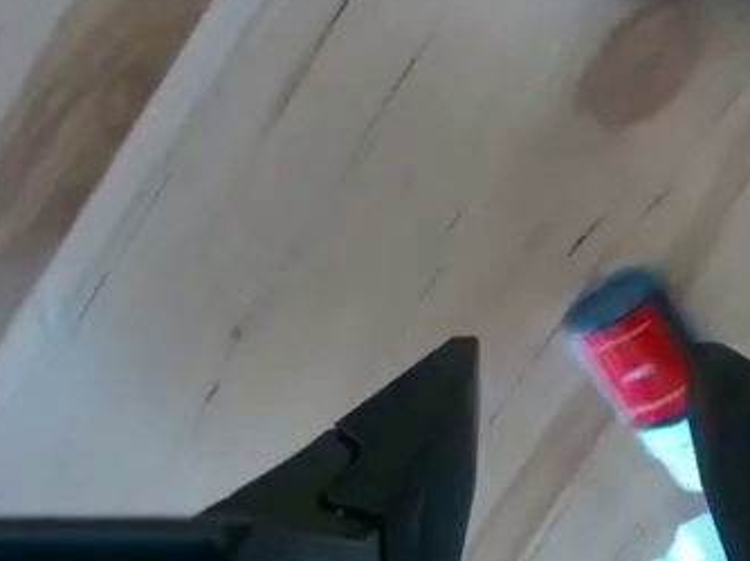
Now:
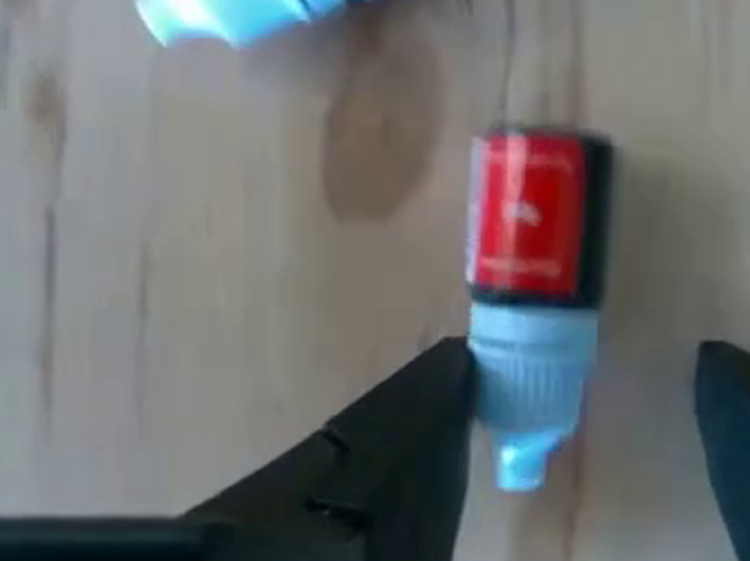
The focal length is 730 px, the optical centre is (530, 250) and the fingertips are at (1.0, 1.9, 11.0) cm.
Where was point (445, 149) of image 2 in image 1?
[675, 106]
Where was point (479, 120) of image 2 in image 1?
[709, 100]
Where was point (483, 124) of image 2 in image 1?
[710, 106]
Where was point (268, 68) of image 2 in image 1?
out of view
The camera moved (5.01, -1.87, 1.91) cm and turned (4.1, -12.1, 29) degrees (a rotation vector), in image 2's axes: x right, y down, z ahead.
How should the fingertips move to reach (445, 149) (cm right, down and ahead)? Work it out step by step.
In image 1: (675, 106)
Lens distortion: small
Without the rotation = (675, 106) rotated by (-4.1, 12.1, -29) degrees = (753, 58)
Parallax in x = 753 - 445 = 308 px
Pixels from centre = 753 - 530 = 223 px
Depth = (focal length * move right - pixels from centre * move ahead) / parallax = (730 * 5.01 - 223 * 1.91) / 308 = (3657.3 - 425.93) / 308 = 3231.37 / 308 = 10.5 cm
Right of the camera = (x - centre x) * depth / focal length = (445 - 530) * 10.5 / 730 = -1.2 cm
Down from the camera = (y - centre y) * depth / focal length = (149 - 250) * 10.5 / 730 = -1.5 cm
From the fingertips = (right, down, depth) - fingertips = (-1.2, -1.5, 10.5) - (1.0, 1.9, 11.0) = (-2.2, -3.4, -0.5) cm
Is that point where the fingertips would close? no
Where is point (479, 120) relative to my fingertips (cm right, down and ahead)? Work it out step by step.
In image 1: (709, 100)
Lens distortion: small
Without the rotation = (709, 100) rotated by (-4.1, 12.1, -29) degrees = (782, 34)
Parallax in x = 782 - 479 = 303 px
Pixels from centre = 782 - 530 = 252 px
Depth = (focal length * move right - pixels from centre * move ahead) / parallax = (730 * 5.01 - 252 * 1.91) / 303 = (3657.3 - 481.32) / 303 = 3175.98 / 303 = 10.5 cm
Right of the camera = (x - centre x) * depth / focal length = (479 - 530) * 10.5 / 730 = -0.7 cm
Down from the camera = (y - centre y) * depth / focal length = (120 - 250) * 10.5 / 730 = -1.9 cm
From the fingertips = (right, down, depth) - fingertips = (-0.7, -1.9, 10.5) - (1.0, 1.9, 11.0) = (-1.7, -3.8, -0.5) cm
Is that point where the fingertips would close? no
